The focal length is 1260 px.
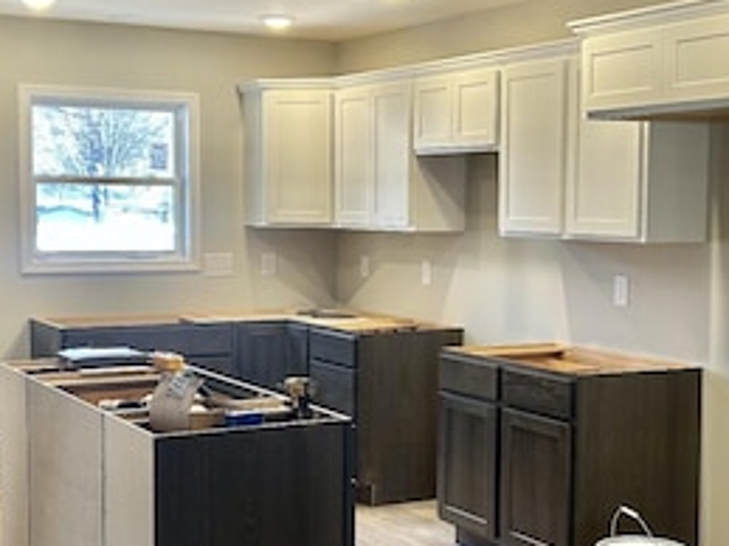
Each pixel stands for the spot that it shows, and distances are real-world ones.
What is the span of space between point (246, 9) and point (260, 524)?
357 centimetres

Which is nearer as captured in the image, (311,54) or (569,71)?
(569,71)

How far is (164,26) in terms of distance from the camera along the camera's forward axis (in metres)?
7.16

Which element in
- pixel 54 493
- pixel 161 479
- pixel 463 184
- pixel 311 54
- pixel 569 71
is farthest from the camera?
pixel 311 54

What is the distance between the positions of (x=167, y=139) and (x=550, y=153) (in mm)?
2762

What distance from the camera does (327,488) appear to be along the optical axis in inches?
146

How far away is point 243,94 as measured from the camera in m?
7.39

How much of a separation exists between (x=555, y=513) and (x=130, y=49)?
3.78 metres

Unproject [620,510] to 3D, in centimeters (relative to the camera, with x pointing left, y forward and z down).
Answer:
(-98, 481, 91)

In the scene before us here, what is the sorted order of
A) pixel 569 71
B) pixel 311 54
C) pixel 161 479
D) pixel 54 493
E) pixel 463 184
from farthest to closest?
pixel 311 54
pixel 463 184
pixel 569 71
pixel 54 493
pixel 161 479

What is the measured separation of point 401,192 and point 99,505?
10.0 ft

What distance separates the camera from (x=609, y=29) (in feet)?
15.1

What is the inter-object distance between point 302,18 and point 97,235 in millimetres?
1688

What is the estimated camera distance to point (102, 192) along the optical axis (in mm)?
7183

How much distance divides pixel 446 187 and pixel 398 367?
970 millimetres

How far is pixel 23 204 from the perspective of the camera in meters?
6.90

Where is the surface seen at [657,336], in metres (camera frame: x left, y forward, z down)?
(-1.23, 5.25, 0.27)

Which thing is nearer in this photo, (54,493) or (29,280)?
(54,493)

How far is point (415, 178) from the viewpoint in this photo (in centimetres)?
644

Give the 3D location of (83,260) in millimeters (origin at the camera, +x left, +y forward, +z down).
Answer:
(1565, 7081, -69)

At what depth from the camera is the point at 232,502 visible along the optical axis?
353 centimetres

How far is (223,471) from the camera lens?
3523 mm
